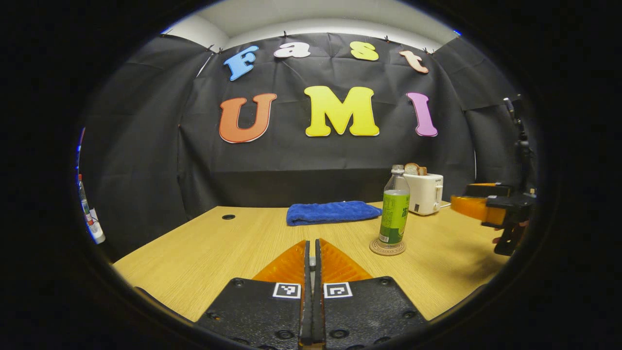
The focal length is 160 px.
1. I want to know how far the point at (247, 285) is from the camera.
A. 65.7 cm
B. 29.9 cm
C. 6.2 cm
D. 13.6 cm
C
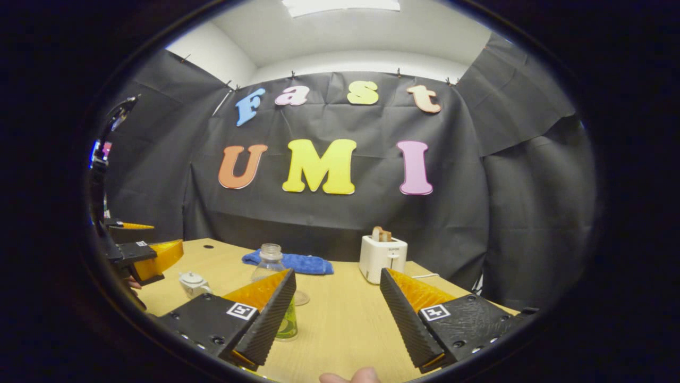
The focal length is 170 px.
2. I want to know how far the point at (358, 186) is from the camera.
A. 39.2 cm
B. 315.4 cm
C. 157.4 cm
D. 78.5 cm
D
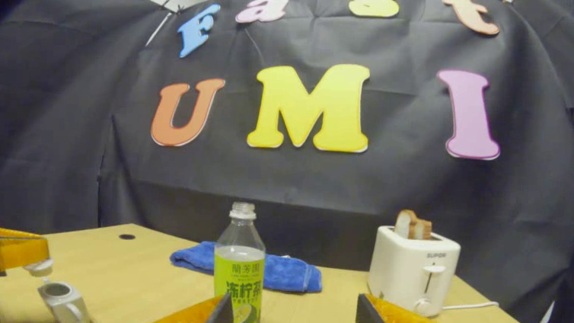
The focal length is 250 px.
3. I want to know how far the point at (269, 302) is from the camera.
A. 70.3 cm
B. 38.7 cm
B
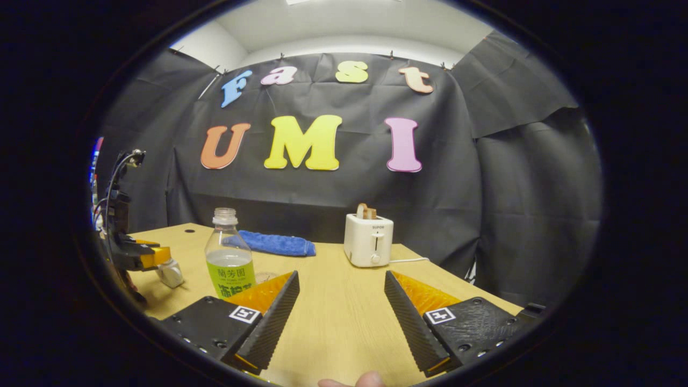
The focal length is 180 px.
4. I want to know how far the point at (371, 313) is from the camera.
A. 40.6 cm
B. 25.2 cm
B
